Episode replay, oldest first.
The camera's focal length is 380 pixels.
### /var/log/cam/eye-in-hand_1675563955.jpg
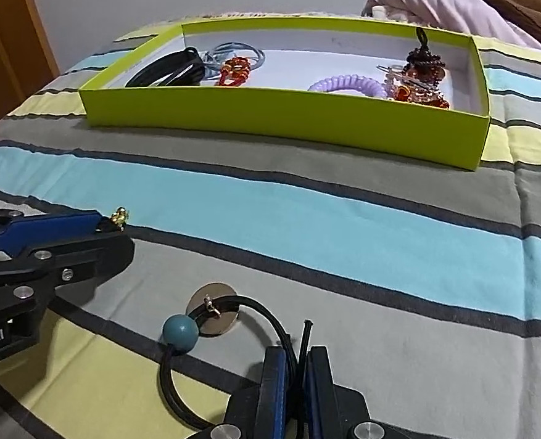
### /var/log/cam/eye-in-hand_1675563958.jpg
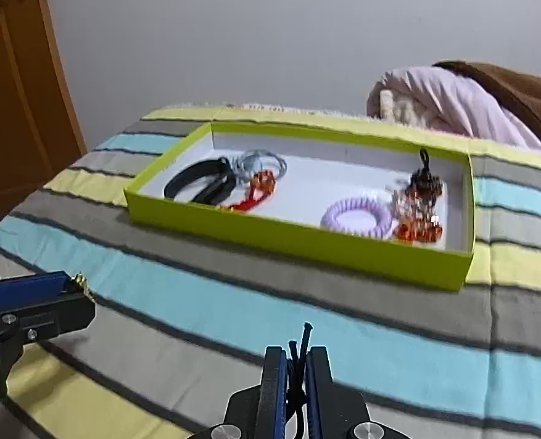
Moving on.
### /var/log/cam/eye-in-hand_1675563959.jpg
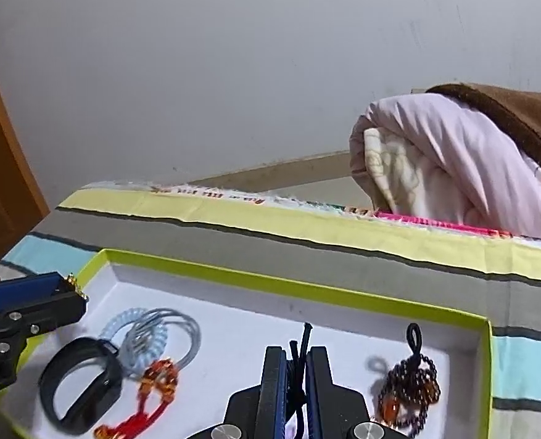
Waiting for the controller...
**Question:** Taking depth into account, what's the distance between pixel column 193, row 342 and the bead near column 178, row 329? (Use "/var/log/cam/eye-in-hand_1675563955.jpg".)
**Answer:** Straight-line distance, pixel column 193, row 342 to the bead near column 178, row 329: 0.7 centimeters.

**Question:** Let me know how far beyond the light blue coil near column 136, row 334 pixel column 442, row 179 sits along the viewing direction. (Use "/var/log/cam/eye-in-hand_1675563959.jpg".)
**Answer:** Pixel column 442, row 179 sits deeper in the scene than the light blue coil near column 136, row 334, by 23.8 centimeters.

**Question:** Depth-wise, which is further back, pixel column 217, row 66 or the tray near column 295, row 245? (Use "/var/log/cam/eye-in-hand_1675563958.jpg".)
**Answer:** Between pixel column 217, row 66 and the tray near column 295, row 245, the one lying at greater depth is pixel column 217, row 66.

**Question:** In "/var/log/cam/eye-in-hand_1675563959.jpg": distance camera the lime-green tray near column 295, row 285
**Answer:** The image puts the lime-green tray near column 295, row 285 at a depth of 22.5 centimeters.

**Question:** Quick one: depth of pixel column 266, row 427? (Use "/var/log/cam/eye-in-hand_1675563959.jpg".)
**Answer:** The distance from the camera to pixel column 266, row 427 is 7.7 centimeters.

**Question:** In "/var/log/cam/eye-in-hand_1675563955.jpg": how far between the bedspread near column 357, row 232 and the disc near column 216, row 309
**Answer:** The vector from the bedspread near column 357, row 232 to the disc near column 216, row 309 has a length of 6.9 centimeters.

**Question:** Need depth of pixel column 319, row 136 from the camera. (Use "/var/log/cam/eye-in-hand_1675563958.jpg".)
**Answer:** Pixel column 319, row 136 has a depth from the camera of 37.7 centimeters.

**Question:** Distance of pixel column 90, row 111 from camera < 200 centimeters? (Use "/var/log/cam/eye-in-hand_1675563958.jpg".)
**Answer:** Yes.

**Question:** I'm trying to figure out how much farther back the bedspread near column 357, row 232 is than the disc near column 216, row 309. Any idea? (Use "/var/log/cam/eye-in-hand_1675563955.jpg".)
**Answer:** The depth offset of the bedspread near column 357, row 232 relative to the disc near column 216, row 309 is 2.3 centimeters.

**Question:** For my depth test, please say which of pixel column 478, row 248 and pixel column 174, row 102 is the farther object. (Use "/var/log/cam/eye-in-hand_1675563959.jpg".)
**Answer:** As for pixel column 478, row 248 and pixel column 174, row 102, the farther away is pixel column 174, row 102.

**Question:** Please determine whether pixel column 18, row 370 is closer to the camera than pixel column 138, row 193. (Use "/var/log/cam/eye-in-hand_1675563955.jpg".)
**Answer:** Yes.

